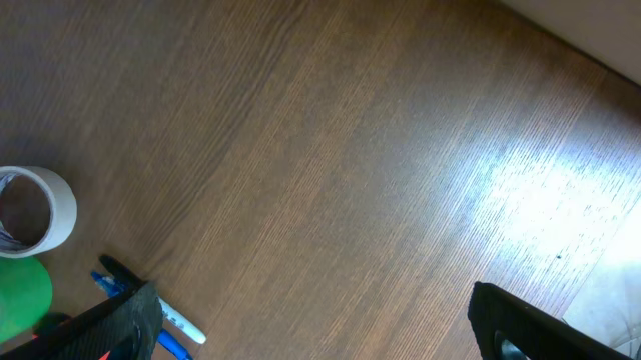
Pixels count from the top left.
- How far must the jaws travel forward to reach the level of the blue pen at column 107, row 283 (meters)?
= 0.183
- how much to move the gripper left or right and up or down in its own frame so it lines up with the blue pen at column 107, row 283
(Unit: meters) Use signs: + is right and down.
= [-0.217, 0.165]
